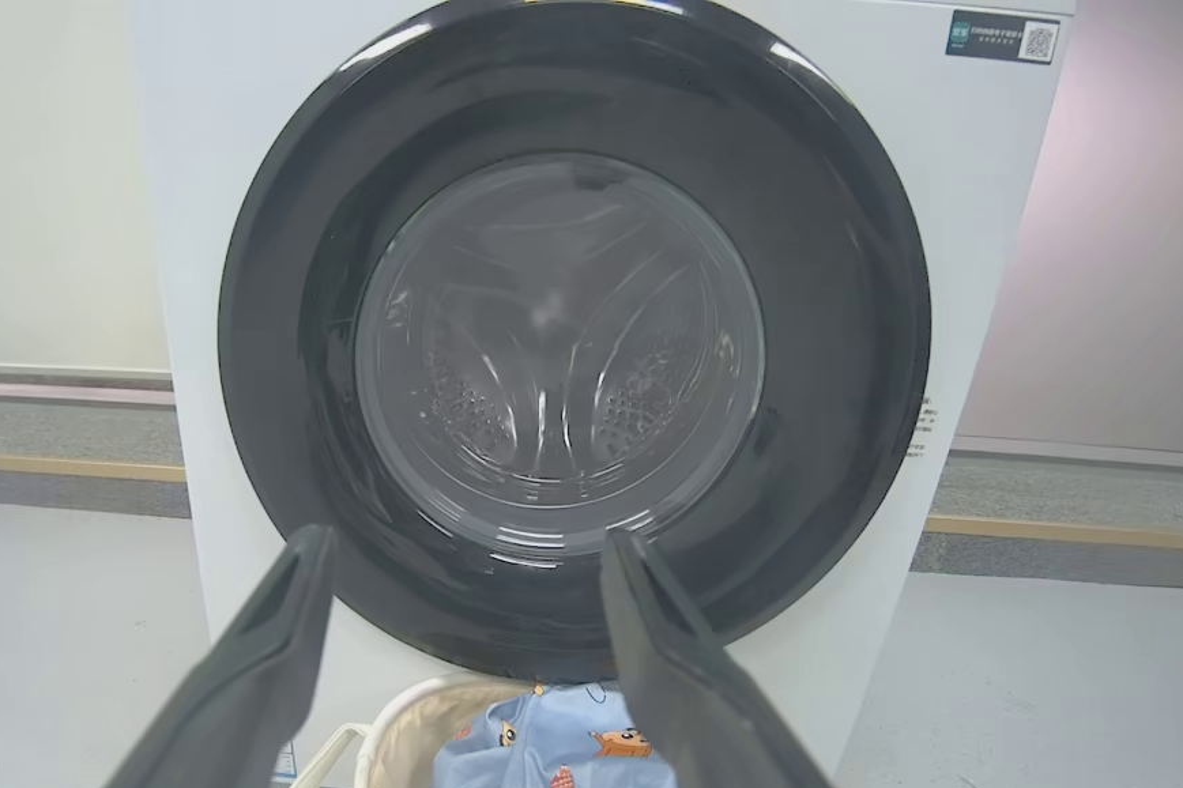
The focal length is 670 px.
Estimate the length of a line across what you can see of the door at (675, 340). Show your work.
True span ≈ 47.6 cm
Opposite edges: (218, 340), (929, 340)
Span in pixels = 929 - 218 = 711 px
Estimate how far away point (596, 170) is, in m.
0.441
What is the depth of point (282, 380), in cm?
49.0
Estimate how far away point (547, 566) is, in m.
0.551
